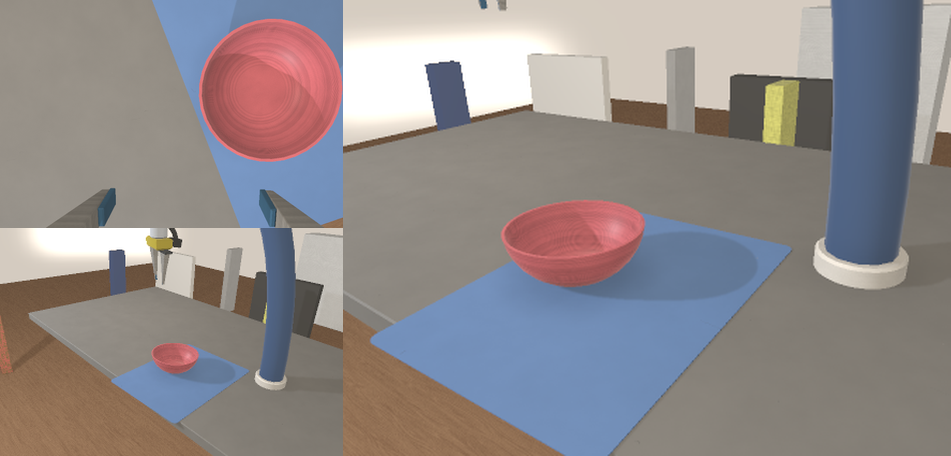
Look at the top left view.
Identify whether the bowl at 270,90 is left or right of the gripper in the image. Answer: Easy: right.
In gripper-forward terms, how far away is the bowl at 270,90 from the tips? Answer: 253 millimeters more.
